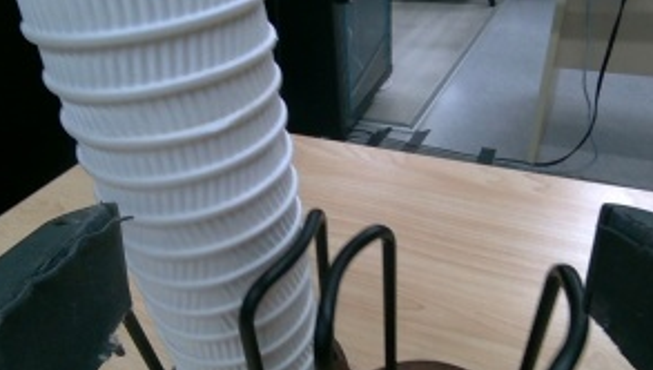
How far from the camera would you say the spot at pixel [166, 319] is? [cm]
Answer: 19.9 centimetres
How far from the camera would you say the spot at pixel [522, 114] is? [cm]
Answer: 188.3 centimetres
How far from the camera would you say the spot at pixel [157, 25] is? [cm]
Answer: 13.0 centimetres
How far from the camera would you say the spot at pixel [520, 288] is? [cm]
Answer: 33.1 centimetres
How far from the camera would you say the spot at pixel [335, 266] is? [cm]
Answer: 17.6 centimetres
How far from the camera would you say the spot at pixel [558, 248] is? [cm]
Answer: 36.0 centimetres
